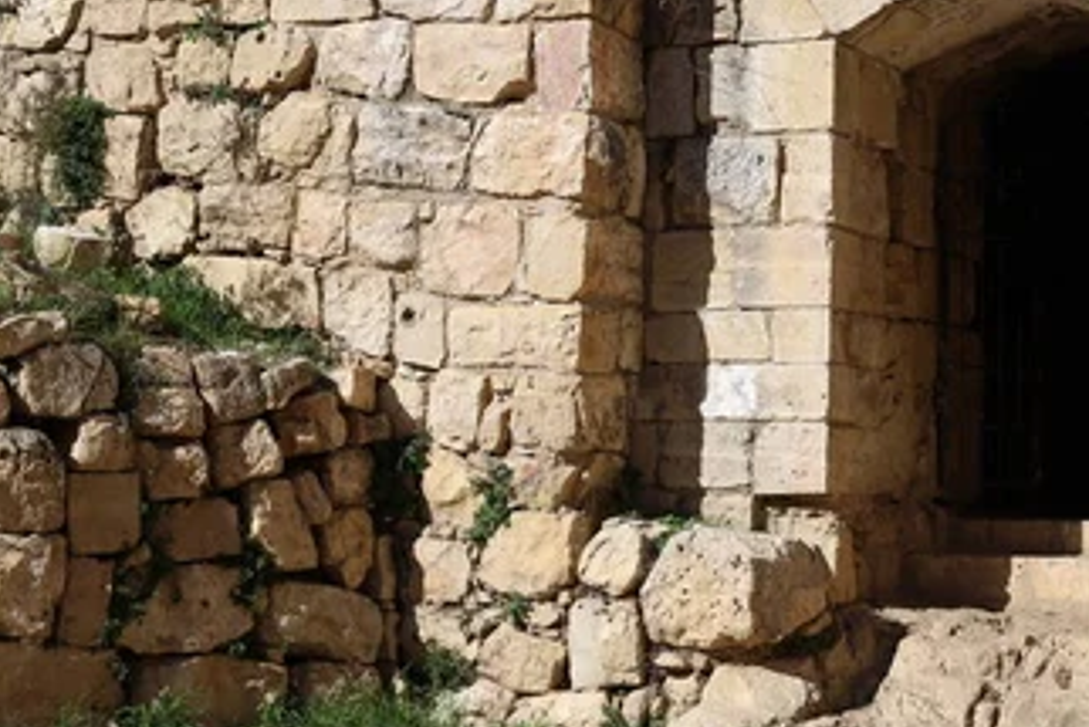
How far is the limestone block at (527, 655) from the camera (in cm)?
868.8
